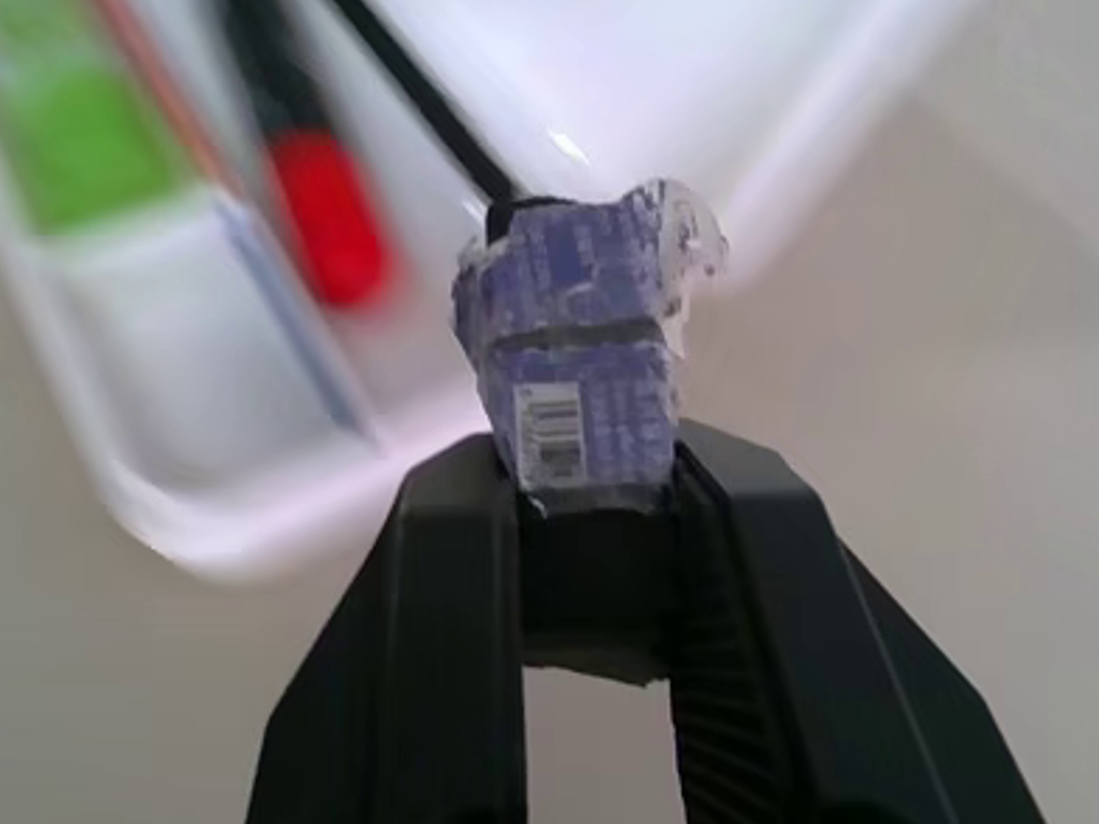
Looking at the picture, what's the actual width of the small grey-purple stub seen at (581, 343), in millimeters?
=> 19 mm
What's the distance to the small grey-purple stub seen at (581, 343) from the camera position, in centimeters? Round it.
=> 8 cm
